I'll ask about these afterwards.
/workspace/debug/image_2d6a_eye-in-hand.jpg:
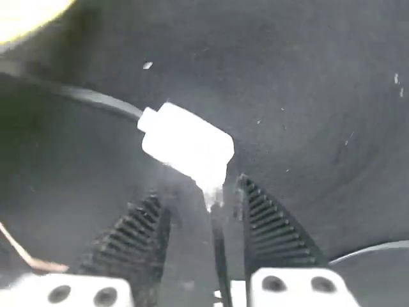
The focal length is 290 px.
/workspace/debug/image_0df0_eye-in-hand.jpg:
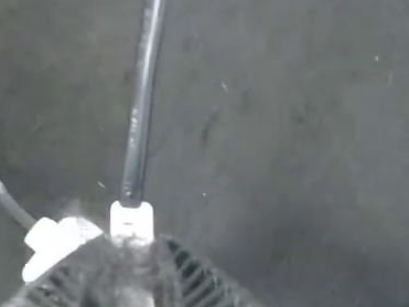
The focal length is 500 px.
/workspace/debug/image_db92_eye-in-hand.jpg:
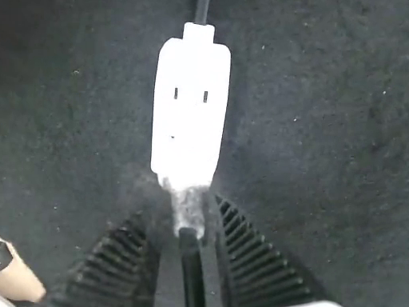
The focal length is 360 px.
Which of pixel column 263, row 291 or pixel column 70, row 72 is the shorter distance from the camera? Pixel column 263, row 291
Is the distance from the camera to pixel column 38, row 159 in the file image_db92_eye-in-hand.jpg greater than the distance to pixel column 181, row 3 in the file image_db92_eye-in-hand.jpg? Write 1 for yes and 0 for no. 1
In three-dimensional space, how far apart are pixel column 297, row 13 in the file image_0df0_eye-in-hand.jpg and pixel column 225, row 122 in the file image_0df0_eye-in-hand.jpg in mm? Roughly 48mm
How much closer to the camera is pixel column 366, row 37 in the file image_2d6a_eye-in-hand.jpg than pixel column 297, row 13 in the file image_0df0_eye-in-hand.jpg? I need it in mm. 39mm
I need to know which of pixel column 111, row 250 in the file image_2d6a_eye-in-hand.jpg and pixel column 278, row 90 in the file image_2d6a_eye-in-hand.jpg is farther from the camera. Pixel column 278, row 90 in the file image_2d6a_eye-in-hand.jpg
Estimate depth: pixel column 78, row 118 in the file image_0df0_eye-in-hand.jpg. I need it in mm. Roughly 186mm
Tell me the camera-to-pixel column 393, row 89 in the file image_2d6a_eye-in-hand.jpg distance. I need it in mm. Roughly 166mm
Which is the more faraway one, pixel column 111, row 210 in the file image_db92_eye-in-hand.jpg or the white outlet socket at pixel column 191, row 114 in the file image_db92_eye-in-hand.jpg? Pixel column 111, row 210 in the file image_db92_eye-in-hand.jpg
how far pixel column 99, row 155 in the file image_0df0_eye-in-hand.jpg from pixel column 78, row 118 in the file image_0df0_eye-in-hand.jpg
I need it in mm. Roughly 16mm
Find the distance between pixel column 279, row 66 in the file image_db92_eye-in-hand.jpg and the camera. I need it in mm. Roughly 158mm
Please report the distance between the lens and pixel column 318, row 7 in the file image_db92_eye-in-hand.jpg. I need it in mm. Roughly 146mm
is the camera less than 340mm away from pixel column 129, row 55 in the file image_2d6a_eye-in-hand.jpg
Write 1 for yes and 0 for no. 1
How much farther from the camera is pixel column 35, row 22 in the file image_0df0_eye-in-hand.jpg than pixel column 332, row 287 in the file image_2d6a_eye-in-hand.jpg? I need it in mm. 115mm
